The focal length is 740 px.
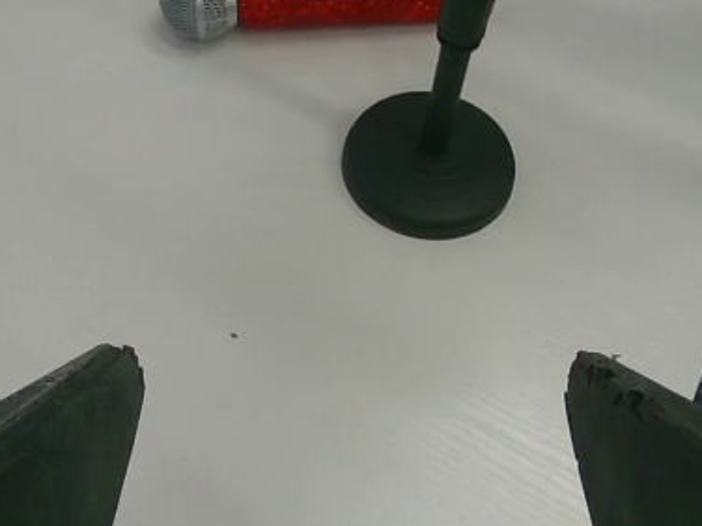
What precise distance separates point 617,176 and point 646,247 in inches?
2.18

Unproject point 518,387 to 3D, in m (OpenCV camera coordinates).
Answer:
(0.091, 0.067, 0.395)

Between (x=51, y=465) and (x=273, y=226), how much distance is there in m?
0.336

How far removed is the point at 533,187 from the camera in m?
0.467

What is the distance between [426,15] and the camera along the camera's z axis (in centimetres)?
52.3

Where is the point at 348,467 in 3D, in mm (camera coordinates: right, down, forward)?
(-1, 103, 367)

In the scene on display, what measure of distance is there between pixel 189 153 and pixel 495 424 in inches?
9.73

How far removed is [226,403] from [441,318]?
0.127 metres

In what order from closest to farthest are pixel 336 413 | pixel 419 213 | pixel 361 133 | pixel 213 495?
pixel 213 495
pixel 336 413
pixel 419 213
pixel 361 133

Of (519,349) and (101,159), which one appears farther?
(101,159)

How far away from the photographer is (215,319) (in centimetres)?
40.4

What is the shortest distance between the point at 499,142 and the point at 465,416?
180mm

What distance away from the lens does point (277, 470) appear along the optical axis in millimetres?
363

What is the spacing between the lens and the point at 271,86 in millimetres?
496

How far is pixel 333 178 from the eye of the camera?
46.0 centimetres

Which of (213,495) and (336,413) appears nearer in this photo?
(213,495)

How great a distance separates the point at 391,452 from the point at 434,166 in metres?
0.174

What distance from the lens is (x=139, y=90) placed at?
0.487 meters

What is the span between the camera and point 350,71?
508 millimetres

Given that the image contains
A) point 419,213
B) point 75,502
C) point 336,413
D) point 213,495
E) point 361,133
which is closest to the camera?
point 75,502

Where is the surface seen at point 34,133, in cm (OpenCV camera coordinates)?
(-19.8, -8.1, 46.3)

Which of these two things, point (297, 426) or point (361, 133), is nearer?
point (297, 426)

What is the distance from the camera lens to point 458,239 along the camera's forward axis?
44.2 cm
